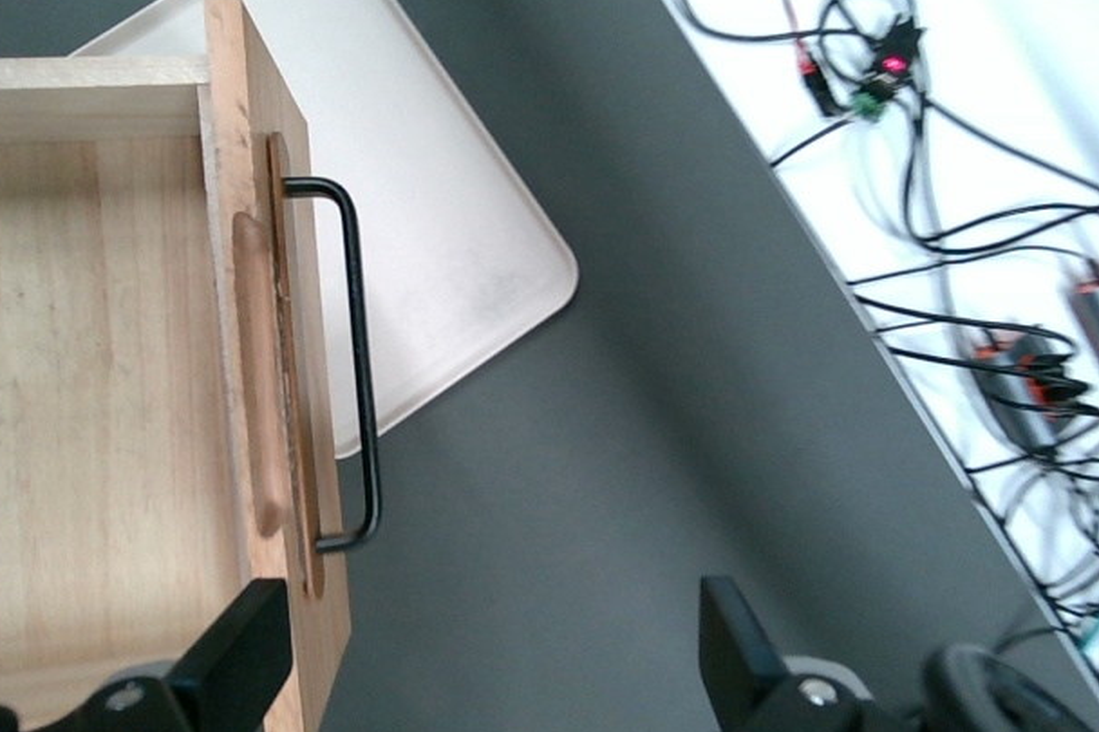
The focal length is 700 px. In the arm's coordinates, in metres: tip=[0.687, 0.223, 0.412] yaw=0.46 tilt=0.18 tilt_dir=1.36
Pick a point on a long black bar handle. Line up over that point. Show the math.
Long black bar handle: pixel (299, 187)
Where the gripper would land: (467, 422)
Offset right in the picture ≈ -0.075 m
Offset up in the picture ≈ 0.130 m
Picture right, in the arm's axes = (cos(yaw), sin(yaw)) = (cos(0.46), sin(0.46)) = (0.896, 0.444)
Picture up, in the arm's axes = (-sin(yaw), cos(yaw)) = (-0.444, 0.896)
Move = offset right · picture right + offset up · picture up = -0.075 · (0.896, 0.444) + 0.130 · (-0.444, 0.896) = (-0.125, 0.083) m
New position = tip + move = (0.687, 0.223) + (-0.125, 0.083) = (0.562, 0.306) m
Distance to move = √((-0.125)² + 0.083²) = 0.150 m
Lined up to begin with (within 0.02 m)? 0.150 ≥ 0.02, so no
